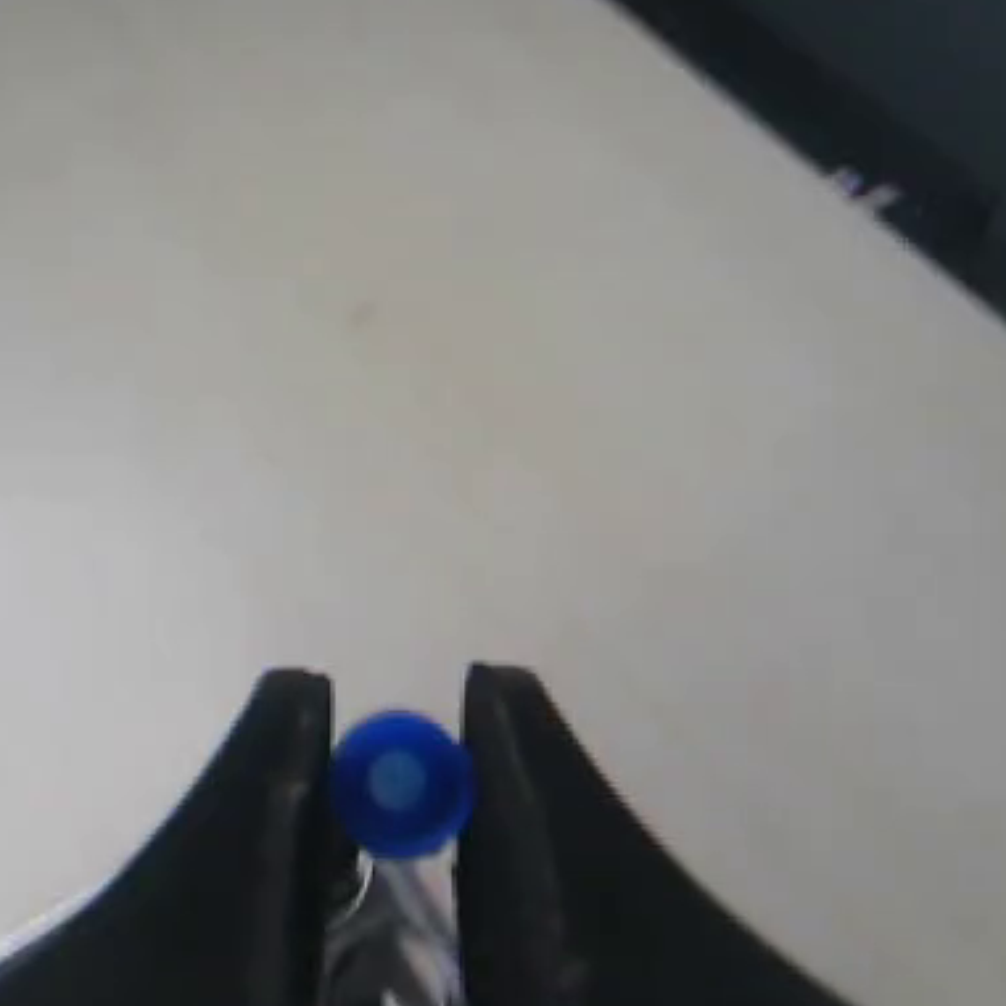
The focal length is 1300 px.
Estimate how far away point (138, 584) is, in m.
0.389
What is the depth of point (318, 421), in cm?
43.4
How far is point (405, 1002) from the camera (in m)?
0.236
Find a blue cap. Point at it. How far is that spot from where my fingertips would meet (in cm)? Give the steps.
Where the fingertips would meet: pixel (399, 761), depth: about 12.0 cm
Blue cap: pixel (400, 780), depth: about 11.3 cm
Ahead = object depth - fingertip depth = 11.3 - 12.0 = -0.7 cm
Right of the fingertips: about 0.0 cm
Down from the fingertips: about 0.0 cm
Straight-line distance = sqrt(ahead^2 + right^2 + down^2) = sqrt((-0.7)^2 + 0.0^2 + 0.0^2) = 0.7 cm
